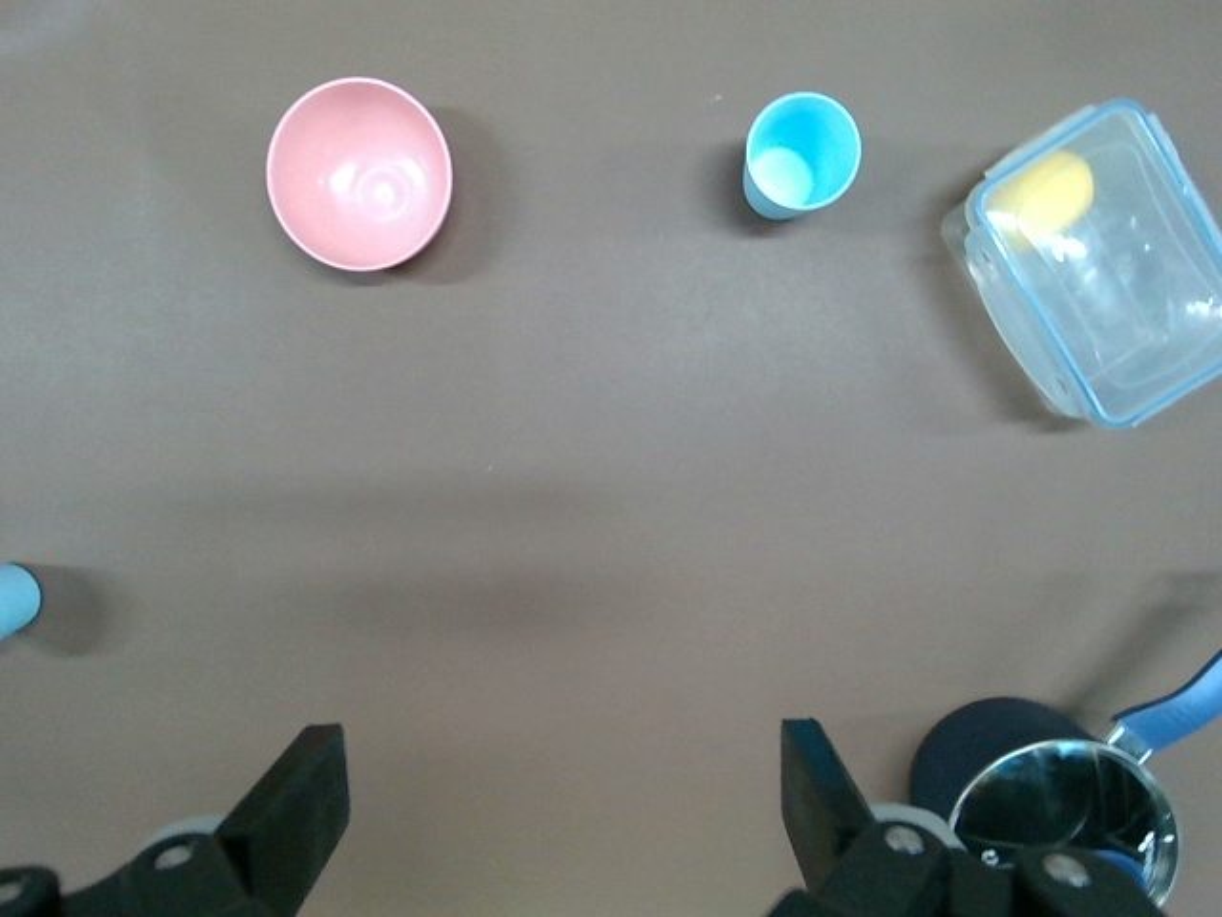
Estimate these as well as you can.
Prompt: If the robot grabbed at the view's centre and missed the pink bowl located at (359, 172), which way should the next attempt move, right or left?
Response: left

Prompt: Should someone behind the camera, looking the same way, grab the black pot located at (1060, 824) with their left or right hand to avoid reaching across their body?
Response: right

